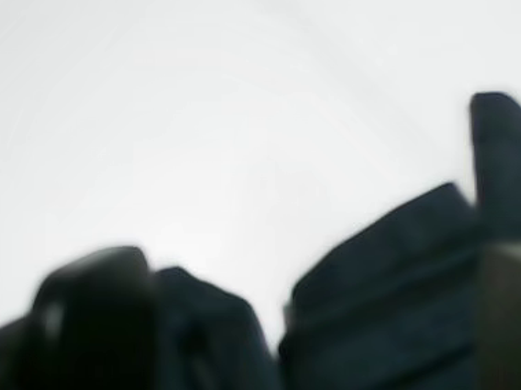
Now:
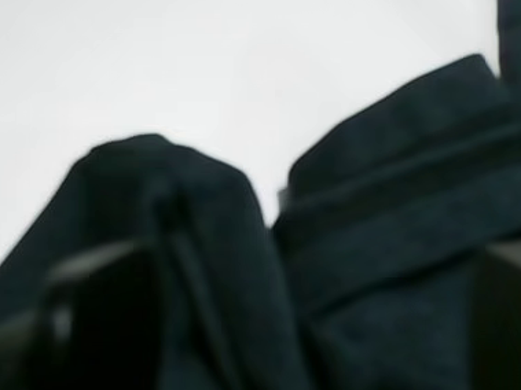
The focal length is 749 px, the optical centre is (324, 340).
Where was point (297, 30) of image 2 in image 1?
[290, 166]
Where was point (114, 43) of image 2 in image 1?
[135, 191]
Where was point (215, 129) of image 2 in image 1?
[223, 259]
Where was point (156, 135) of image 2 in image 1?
[173, 269]
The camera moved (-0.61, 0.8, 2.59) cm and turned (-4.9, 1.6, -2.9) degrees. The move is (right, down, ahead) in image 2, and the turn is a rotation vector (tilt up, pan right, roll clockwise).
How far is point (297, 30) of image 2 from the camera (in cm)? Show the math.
Match in image 1: (290, 166)
Lens distortion: small
Without the rotation = (290, 166) rotated by (4.9, -1.6, 2.9) degrees = (279, 95)
Shift in y = 95 − 30 = 65 px
Pixels from centre = 95 − 340 = -245 px
Depth = (focal length × move down − pixels from centre × move ahead) / shift = (749 × 0.8 − (-245) × 2.59) / 65 = (599.2 − (-634.55)) / 65 = 1233.75 / 65 = 19.0 cm
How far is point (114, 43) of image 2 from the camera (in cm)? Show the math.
Match in image 1: (135, 191)
Lens distortion: small
Without the rotation = (135, 191) rotated by (4.9, -1.6, 2.9) degrees = (118, 111)
Shift in y = 111 − 43 = 68 px
Pixels from centre = 111 − 340 = -229 px
Depth = (focal length × move down − pixels from centre × move ahead) / shift = (749 × 0.8 − (-229) × 2.59) / 68 = (599.2 − (-593.11)) / 68 = 1192.31 / 68 = 17.5 cm
